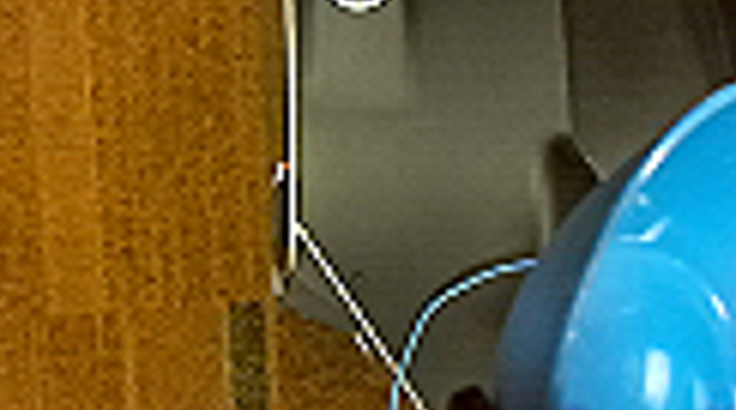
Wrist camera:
Operator: how far away is pixel (425, 334) from pixel (334, 189)
A. 13 cm
B. 7 cm
Robot: A. 13 cm
Operator: does the camera sit more than 100 cm from pixel (226, 226)
A. No
B. Yes
Robot: A. No
Operator: Give me the range from the camera to pixel (141, 256).
A. 70 cm
B. 15 cm
C. 32 cm
Robot: A. 70 cm
Operator: Let me know the depth of pixel (334, 189).
A. 42 cm
B. 28 cm
Robot: A. 42 cm
